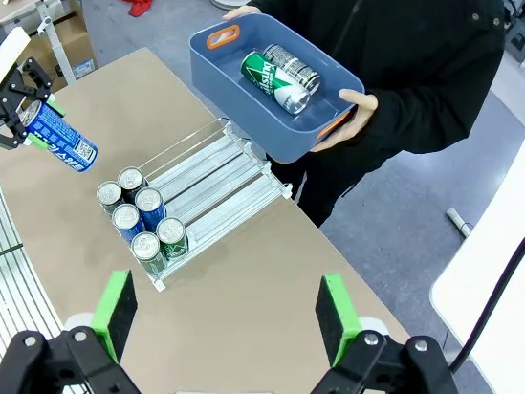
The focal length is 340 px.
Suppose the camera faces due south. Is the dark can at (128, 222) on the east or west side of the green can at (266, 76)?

east

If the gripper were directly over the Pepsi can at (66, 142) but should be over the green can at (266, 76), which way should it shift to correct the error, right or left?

right

